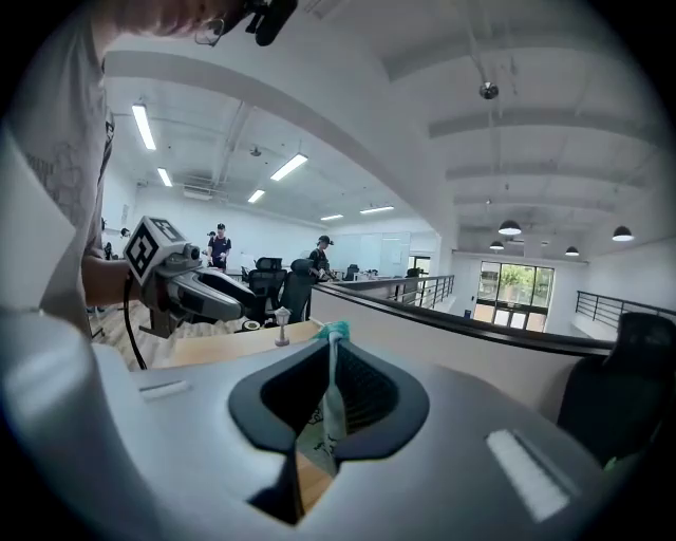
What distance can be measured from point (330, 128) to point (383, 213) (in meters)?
5.413

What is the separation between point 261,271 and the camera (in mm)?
2093

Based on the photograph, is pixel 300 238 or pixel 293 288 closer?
pixel 293 288

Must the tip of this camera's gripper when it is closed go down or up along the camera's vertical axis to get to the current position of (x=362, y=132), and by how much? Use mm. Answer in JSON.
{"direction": "up", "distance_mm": 1220}

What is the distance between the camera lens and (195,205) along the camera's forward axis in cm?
481.9

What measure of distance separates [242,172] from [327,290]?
17.776 feet

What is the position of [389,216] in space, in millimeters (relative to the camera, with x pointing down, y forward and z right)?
(-1867, 5849, 2035)

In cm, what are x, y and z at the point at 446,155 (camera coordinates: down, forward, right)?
(-242.3, 273.9, 244.9)

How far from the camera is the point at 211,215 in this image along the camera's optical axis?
520.8 cm

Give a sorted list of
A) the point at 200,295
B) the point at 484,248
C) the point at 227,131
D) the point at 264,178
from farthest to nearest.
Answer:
1. the point at 484,248
2. the point at 264,178
3. the point at 227,131
4. the point at 200,295

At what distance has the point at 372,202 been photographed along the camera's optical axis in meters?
6.087

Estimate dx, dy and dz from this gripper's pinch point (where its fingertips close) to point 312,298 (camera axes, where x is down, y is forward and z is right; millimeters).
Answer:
(198, 1053, -172)

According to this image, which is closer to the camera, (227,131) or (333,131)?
(333,131)

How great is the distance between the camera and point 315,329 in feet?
3.453

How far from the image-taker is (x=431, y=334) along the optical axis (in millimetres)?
540

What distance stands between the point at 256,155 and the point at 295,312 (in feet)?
8.944

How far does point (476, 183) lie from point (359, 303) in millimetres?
4930

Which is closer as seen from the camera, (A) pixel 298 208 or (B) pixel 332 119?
(B) pixel 332 119

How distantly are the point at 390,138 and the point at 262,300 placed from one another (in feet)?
8.495

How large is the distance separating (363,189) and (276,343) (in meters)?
5.619

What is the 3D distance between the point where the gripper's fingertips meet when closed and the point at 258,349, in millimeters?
837

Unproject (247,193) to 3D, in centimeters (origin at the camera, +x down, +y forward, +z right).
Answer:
(-290.1, 577.1, -363.8)

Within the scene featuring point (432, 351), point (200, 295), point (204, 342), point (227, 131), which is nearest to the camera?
point (200, 295)

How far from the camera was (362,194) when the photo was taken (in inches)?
223.73

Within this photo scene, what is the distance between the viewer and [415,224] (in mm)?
5243

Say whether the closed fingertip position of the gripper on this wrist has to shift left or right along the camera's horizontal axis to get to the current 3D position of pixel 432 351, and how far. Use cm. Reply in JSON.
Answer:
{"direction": "right", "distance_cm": 38.5}

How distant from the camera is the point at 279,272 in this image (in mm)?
2200
